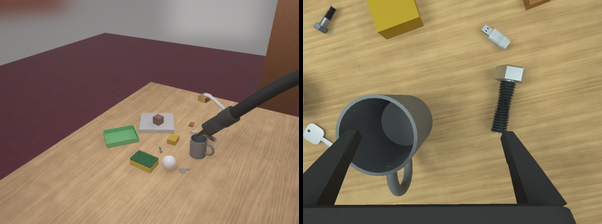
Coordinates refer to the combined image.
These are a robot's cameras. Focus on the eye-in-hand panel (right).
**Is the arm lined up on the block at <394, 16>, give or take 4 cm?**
No.

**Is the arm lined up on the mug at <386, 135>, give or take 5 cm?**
No.

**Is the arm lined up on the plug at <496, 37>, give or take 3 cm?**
No.

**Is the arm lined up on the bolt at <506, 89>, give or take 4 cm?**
No.

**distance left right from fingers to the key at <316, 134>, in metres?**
0.167 m to the left.

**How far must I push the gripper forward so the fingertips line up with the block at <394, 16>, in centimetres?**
13.0 cm.

